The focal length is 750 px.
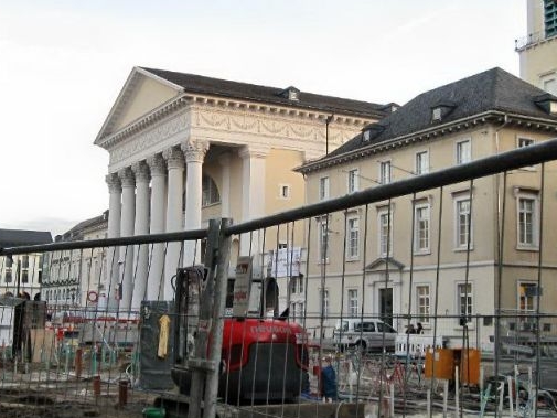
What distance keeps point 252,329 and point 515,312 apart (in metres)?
1.52

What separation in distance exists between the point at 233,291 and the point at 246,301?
0.19 meters

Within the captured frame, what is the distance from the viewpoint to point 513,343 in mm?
2650

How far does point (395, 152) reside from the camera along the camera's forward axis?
149 ft

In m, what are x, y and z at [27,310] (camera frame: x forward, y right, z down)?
(5.78, -1.97, 0.79)

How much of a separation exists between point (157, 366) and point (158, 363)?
0.08 feet

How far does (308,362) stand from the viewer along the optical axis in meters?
3.52

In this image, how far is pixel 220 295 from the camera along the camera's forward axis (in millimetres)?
3677

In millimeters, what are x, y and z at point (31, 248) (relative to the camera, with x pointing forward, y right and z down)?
(5721, -1908, 306)

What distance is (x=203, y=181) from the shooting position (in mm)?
68899

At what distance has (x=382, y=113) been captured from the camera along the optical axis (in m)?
65.3

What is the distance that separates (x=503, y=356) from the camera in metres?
2.69

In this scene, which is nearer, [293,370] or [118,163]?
[293,370]

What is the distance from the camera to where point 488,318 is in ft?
8.39

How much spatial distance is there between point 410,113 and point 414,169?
515cm

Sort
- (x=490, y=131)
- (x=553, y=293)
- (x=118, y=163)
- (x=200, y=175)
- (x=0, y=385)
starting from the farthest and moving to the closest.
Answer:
(x=118, y=163) → (x=200, y=175) → (x=490, y=131) → (x=0, y=385) → (x=553, y=293)

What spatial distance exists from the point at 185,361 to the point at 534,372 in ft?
6.40

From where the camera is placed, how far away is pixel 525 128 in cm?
3962

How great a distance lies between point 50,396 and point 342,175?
4509 centimetres

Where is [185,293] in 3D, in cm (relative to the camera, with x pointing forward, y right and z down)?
(445, -55, 51)

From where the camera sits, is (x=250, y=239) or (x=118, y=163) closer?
(x=250, y=239)

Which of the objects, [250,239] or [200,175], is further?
[200,175]

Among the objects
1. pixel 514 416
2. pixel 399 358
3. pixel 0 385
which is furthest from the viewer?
pixel 0 385
